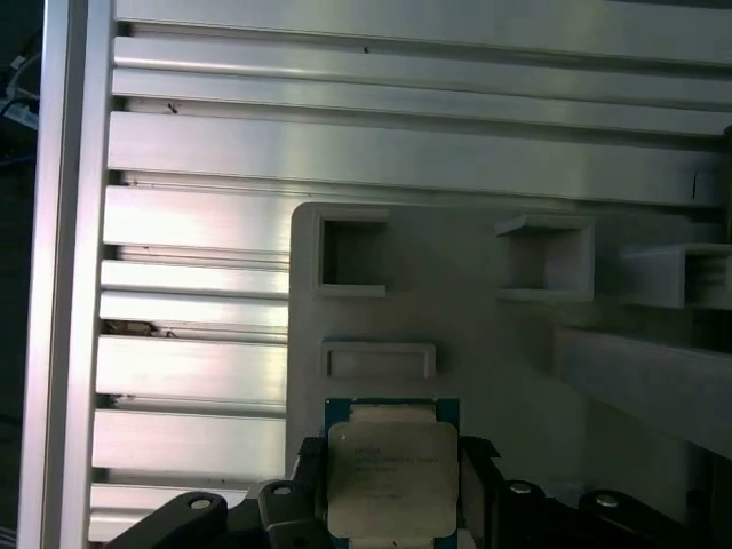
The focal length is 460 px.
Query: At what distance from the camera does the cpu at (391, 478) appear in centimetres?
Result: 14.8 centimetres.
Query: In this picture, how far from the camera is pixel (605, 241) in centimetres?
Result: 24.1 centimetres.
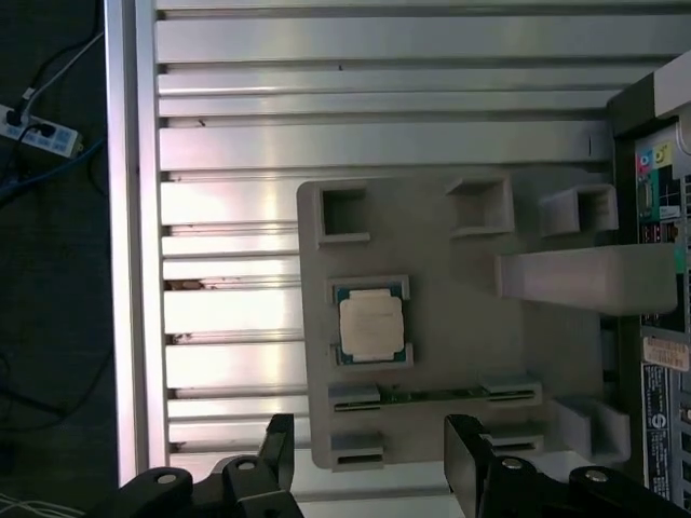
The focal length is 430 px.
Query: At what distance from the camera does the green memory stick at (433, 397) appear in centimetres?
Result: 29.8 centimetres.
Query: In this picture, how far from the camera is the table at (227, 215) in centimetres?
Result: 31.2 centimetres.
